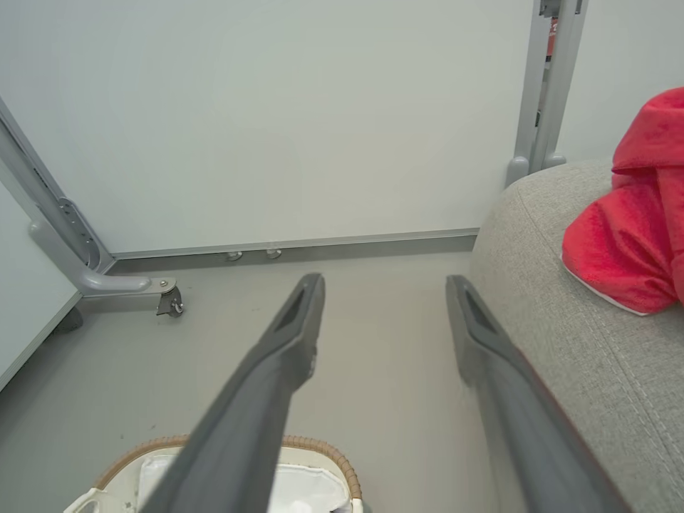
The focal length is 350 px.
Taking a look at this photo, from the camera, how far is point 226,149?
2.481 feet

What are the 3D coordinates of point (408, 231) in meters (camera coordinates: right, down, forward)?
(0.160, -0.059, 0.825)

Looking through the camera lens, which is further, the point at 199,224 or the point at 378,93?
the point at 199,224

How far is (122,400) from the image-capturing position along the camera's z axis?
2.237ft

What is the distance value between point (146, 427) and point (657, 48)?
43.70 inches

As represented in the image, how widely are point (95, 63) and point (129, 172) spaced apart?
0.703 feet

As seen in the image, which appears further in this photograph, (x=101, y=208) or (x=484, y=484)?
(x=101, y=208)

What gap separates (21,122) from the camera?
0.77m

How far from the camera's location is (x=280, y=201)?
0.82 meters

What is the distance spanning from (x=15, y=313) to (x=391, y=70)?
2.783ft

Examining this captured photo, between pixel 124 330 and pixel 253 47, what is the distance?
2.235 feet

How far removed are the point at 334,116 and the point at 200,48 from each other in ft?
0.84

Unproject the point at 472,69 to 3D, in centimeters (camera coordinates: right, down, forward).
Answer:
(22.9, -32.9, 61.2)

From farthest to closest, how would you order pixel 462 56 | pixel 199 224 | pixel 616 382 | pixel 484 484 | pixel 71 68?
pixel 199 224
pixel 71 68
pixel 462 56
pixel 484 484
pixel 616 382

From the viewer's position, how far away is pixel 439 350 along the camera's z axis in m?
0.65

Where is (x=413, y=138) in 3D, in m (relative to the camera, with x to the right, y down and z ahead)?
(0.143, -0.233, 0.696)

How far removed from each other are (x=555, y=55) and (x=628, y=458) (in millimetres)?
648

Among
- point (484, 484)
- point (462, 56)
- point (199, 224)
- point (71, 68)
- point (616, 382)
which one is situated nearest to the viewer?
point (616, 382)

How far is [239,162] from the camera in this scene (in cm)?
77.0

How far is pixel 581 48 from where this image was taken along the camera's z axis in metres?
0.57

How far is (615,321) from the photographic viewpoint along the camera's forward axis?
225mm

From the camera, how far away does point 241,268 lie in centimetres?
97.3

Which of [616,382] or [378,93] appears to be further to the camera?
[378,93]
